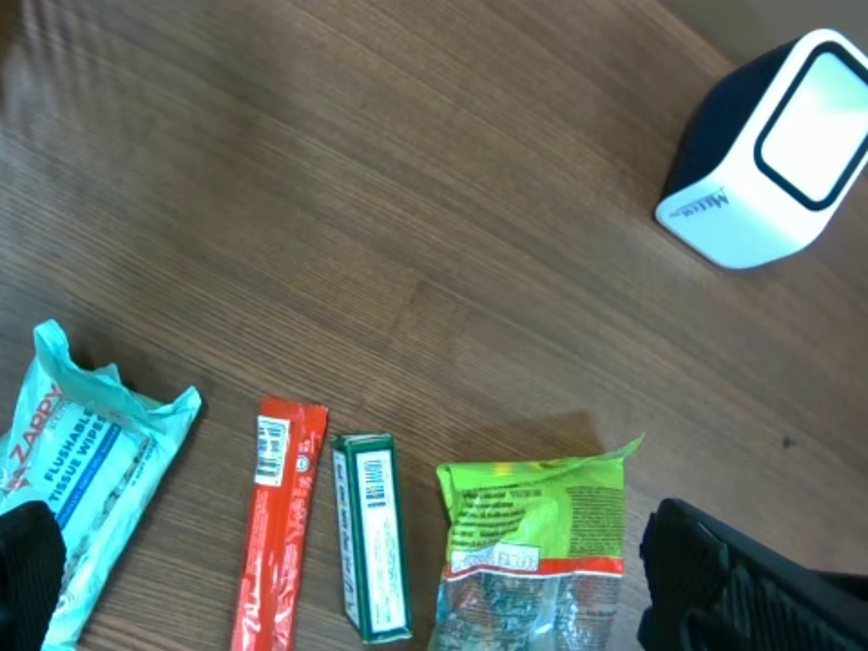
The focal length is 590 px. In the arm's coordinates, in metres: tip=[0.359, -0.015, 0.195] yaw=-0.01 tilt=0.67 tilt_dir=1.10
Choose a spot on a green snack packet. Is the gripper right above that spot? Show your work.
Green snack packet: at (533, 561)
Where the gripper would land: (214, 445)
Offset right in the picture ≈ 0.161 m
Offset up in the picture ≈ -0.058 m
Picture right, in the arm's axes = (cos(yaw), sin(yaw)) = (cos(-0.01), sin(-0.01)) = (1.000, -0.010)
Picture up, in the arm's axes = (-sin(yaw), cos(yaw)) = (0.010, 1.000)
Move = offset right * picture right + offset up * picture up = 0.161 * (1.000, -0.010) + (-0.058) * (0.010, 1.000) = (0.160, -0.060) m
Goal = tip + move = (0.359, -0.015) + (0.160, -0.060) = (0.519, -0.075) m
Distance to move = sqrt(0.160^2 + (-0.060)^2) = 0.171 m
Lined up (within 0.02 m)? 0.171 >= 0.02, so no
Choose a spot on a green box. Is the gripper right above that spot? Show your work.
Green box: at (377, 593)
Where the gripper would land: (214, 445)
Offset right in the picture ≈ 0.074 m
Offset up in the picture ≈ -0.066 m
Picture right, in the arm's axes = (cos(yaw), sin(yaw)) = (cos(-0.01), sin(-0.01)) = (1.000, -0.010)
Picture up, in the arm's axes = (-sin(yaw), cos(yaw)) = (0.010, 1.000)
Move = offset right * picture right + offset up * picture up = 0.074 * (1.000, -0.010) + (-0.066) * (0.010, 1.000) = (0.073, -0.067) m
Goal = tip + move = (0.359, -0.015) + (0.073, -0.067) = (0.432, -0.082) m
Distance to move = sqrt(0.073^2 + (-0.067)^2) = 0.099 m
Lined up (within 0.02 m)? 0.099 >= 0.02, so no
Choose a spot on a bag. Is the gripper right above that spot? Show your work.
Bag: at (84, 454)
Where the gripper would land: (214, 445)
Offset right in the picture ≈ -0.056 m
Offset up in the picture ≈ -0.001 m
Picture right, in the arm's axes = (cos(yaw), sin(yaw)) = (cos(-0.01), sin(-0.01)) = (1.000, -0.010)
Picture up, in the arm's axes = (-sin(yaw), cos(yaw)) = (0.010, 1.000)
Move = offset right * picture right + offset up * picture up = -0.056 * (1.000, -0.010) + (-0.001) * (0.010, 1.000) = (-0.056, 0.000) m
Goal = tip + move = (0.359, -0.015) + (-0.056, 0.000) = (0.303, -0.015) m
Distance to move = sqrt((-0.056)^2 + 0.000^2) = 0.056 m
Lined up (within 0.02 m)? 0.056 >= 0.02, so no
